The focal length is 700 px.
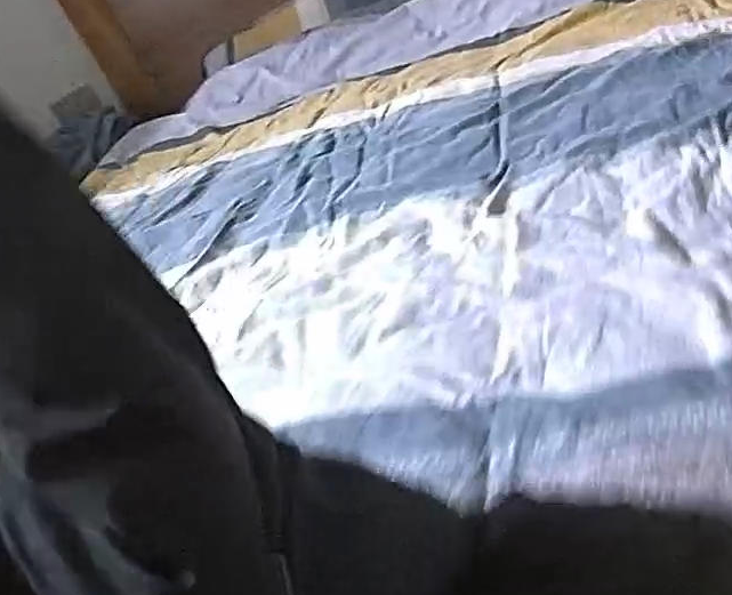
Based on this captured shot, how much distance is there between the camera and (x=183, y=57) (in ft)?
5.556

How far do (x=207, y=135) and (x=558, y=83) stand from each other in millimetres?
756

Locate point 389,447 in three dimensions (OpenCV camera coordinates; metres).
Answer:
(0.017, 0.094, 0.440)

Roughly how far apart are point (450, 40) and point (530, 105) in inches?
16.77

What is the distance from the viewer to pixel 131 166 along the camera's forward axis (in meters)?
1.415

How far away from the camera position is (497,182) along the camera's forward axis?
702 millimetres

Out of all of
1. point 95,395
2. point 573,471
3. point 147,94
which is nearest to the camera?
point 95,395

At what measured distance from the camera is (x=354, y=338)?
56.0 centimetres

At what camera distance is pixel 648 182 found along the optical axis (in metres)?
0.584

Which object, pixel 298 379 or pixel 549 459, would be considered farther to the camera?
pixel 298 379

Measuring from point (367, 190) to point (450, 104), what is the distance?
24.4 cm

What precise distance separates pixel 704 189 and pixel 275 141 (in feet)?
2.438

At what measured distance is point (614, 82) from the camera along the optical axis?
2.645 feet

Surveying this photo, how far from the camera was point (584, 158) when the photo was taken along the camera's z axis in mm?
672

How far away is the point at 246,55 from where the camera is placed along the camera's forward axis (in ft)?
5.121

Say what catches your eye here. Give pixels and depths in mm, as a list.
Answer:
- striped bedspread (614, 218): 559 mm

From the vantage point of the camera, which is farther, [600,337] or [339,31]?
[339,31]

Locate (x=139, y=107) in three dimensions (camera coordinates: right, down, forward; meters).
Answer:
(-0.589, -0.528, 1.785)
